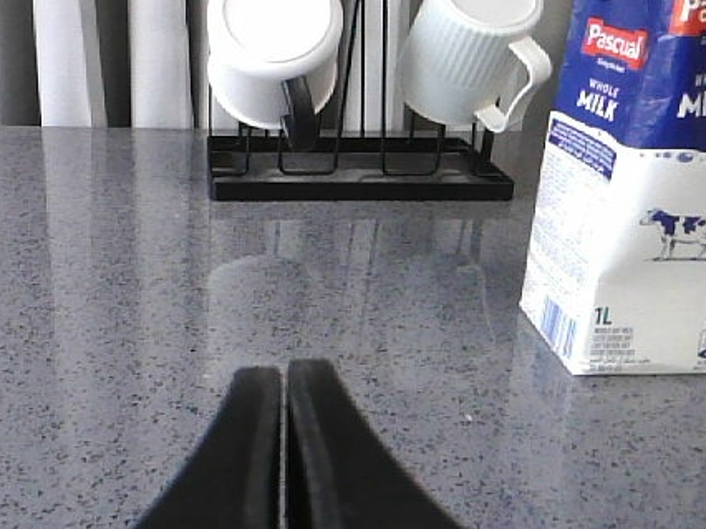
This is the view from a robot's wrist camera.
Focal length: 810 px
Depth estimate for the surface at (x=516, y=332), please. Answer in a sentence.
I'd say 41.5cm.

Please estimate how far the milk at (x=655, y=151) lies from the surface at (x=277, y=395). Tell me briefly.
Estimated: 27.1cm.

Quick sanity check: the milk at (x=655, y=151) more than 50cm out from the camera?
no

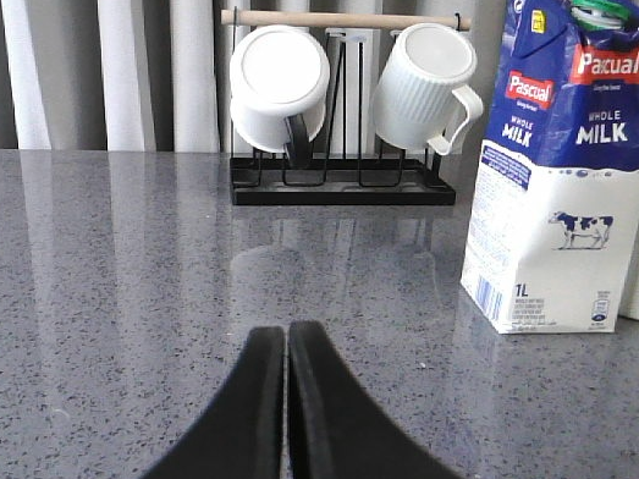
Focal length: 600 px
Depth estimate for the milk at (x=561, y=179), please. Answer in a sentence.
I'd say 33.5cm.

Please estimate how far the surface at (x=453, y=312) lies from the surface at (x=88, y=128). Tell me briefly.
Estimated: 55.1cm.

Quick sanity check: the surface at (x=4, y=42) more than 36cm out from the camera?
yes

